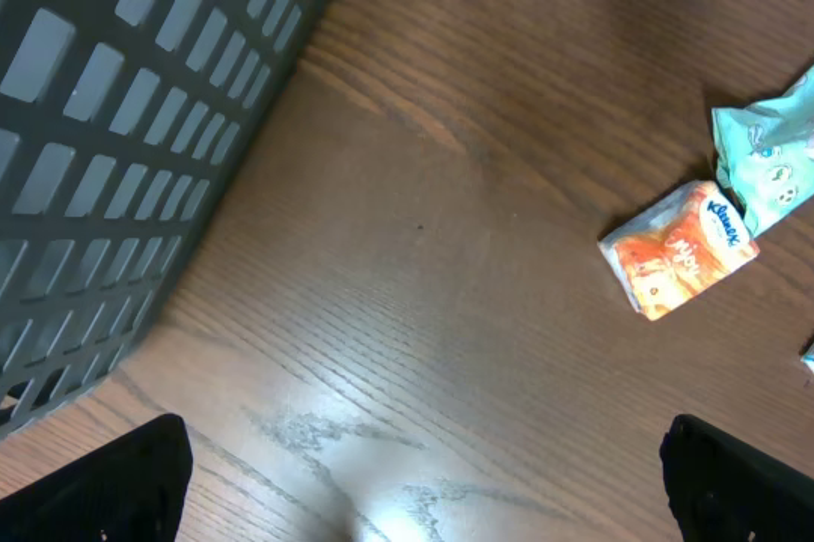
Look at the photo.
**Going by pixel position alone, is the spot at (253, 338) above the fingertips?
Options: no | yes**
yes

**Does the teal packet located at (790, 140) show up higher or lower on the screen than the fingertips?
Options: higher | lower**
higher

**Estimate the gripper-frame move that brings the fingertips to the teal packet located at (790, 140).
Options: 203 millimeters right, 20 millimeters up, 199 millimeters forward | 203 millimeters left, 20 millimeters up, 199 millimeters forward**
203 millimeters right, 20 millimeters up, 199 millimeters forward

